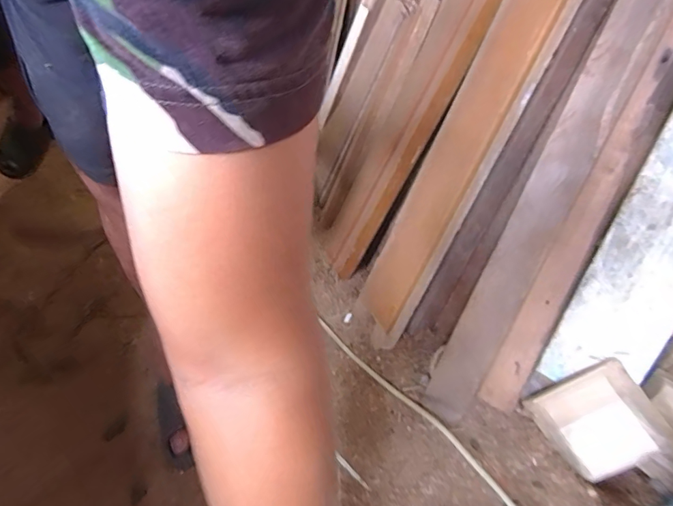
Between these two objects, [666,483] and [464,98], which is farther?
[464,98]

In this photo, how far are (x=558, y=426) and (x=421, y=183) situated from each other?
1.485 ft

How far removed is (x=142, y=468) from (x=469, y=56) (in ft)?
2.94

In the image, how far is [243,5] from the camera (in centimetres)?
13.9

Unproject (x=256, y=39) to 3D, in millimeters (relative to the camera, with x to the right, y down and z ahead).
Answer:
(-27, -72, 145)

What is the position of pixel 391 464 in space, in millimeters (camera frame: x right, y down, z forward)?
(83, 319, 626)

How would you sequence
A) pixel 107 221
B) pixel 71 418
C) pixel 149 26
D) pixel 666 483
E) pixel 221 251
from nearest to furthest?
pixel 149 26 → pixel 221 251 → pixel 107 221 → pixel 666 483 → pixel 71 418

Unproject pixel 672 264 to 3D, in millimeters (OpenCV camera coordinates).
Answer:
(443, 16, 569)

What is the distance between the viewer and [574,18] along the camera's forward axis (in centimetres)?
65.6

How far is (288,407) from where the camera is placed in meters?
0.20

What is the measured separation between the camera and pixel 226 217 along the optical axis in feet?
0.54

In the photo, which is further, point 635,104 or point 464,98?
point 464,98

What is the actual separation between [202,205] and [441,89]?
772 mm

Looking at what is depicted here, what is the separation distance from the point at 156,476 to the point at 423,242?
0.58 m

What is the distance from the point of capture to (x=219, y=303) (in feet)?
0.58

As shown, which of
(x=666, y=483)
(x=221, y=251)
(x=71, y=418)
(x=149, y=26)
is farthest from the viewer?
(x=71, y=418)

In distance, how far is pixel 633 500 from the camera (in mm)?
590

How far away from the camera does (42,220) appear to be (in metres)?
1.24

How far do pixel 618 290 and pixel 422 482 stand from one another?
389mm

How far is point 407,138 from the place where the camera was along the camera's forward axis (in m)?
0.86

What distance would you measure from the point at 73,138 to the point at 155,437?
1.681 ft

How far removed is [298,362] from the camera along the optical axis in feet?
0.67

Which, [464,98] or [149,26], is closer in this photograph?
[149,26]
